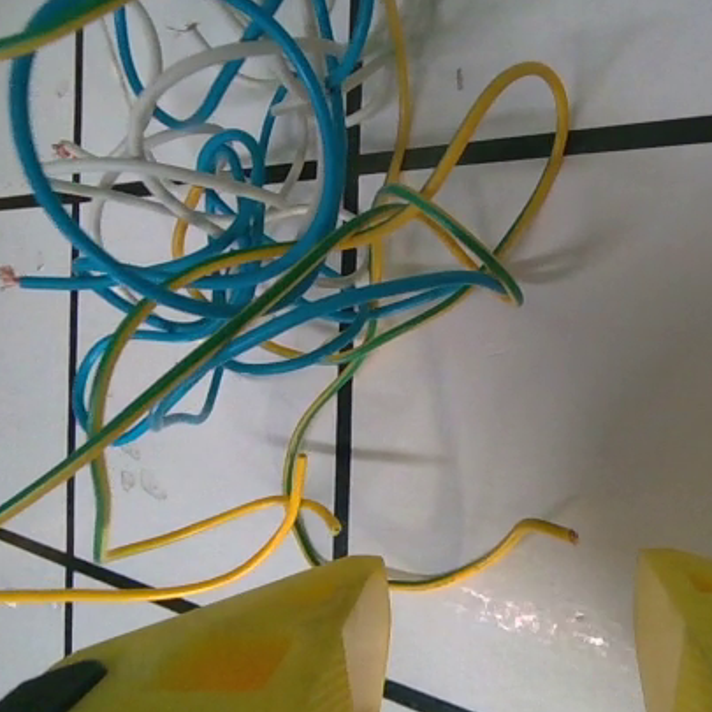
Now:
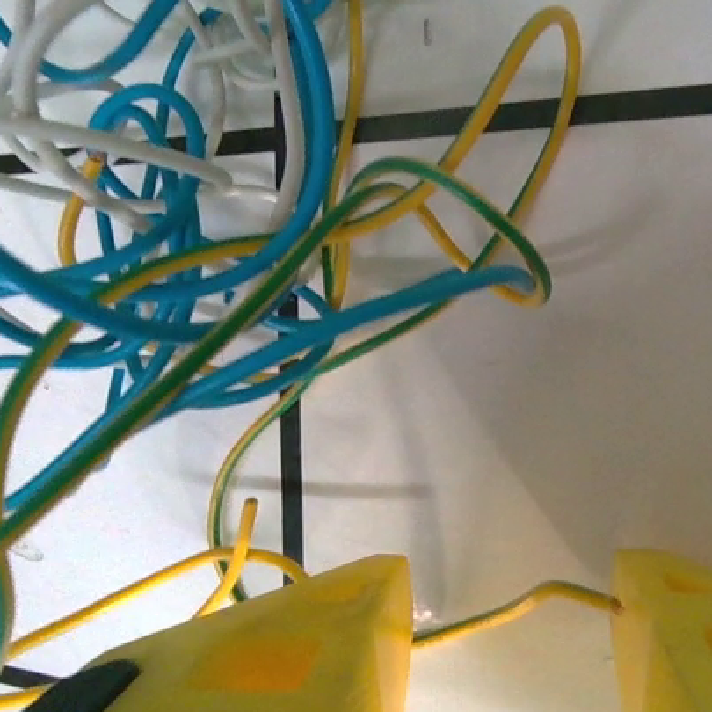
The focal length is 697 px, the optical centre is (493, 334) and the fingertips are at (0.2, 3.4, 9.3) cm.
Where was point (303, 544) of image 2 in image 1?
[349, 499]
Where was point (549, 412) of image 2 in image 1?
[542, 397]
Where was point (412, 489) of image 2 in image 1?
[436, 458]
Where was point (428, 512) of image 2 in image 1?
[448, 478]
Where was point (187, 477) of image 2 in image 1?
[271, 440]
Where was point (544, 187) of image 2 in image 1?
[543, 206]
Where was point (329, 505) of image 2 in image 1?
[373, 468]
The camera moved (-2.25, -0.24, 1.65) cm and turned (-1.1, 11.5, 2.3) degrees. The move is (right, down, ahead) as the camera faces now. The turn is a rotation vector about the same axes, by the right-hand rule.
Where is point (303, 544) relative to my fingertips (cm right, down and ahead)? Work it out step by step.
Match in image 1: (349, 499)
Lens distortion: small
Without the rotation = (349, 499) rotated by (1.1, -11.5, -2.3) degrees = (203, 504)
Shift in x = 203 - 303 = -100 px
Pixels from centre = 203 - 493 = -290 px
Depth = (focal length * move right - pixels from centre * move ahead) / shift = (697 * (-2.25) - (-290) * 1.65) / (-100) = (-1568.25 - (-478.5)) / (-100) = -1089.75 / (-100) = 10.9 cm
Right of the camera = (x - centre x) * depth / focal length = (303 - 493) * 10.9 / 697 = -3.0 cm
Down from the camera = (y - centre y) * depth / focal length = (544 - 334) * 10.9 / 697 = 3.3 cm
From the fingertips = (right, down, depth) - fingertips = (-3.0, 3.3, 10.9) - (0.2, 3.4, 9.3) = (-3.2, -0.1, 1.6) cm
Between the fingers? maybe
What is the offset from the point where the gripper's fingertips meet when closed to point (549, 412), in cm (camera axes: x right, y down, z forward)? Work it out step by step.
Match in image 1: (542, 397)
Lens distortion: small
Without the rotation = (542, 397) rotated by (1.1, -11.5, -2.3) degrees = (404, 385)
Shift in x = 404 - 549 = -145 px
Pixels from centre = 404 - 493 = -89 px
Depth = (focal length * move right - pixels from centre * move ahead) / shift = (697 * (-2.25) - (-89) * 1.65) / (-145) = (-1568.25 - (-146.85)) / (-145) = -1421.4 / (-145) = 9.8 cm
Right of the camera = (x - centre x) * depth / focal length = (549 - 493) * 9.8 / 697 = 0.8 cm
Down from the camera = (y - centre y) * depth / focal length = (412 - 334) * 9.8 / 697 = 1.1 cm
From the fingertips = (right, down, depth) - fingertips = (0.8, 1.1, 9.8) - (0.2, 3.4, 9.3) = (0.6, -2.3, 0.5) cm
Between the fingers? no
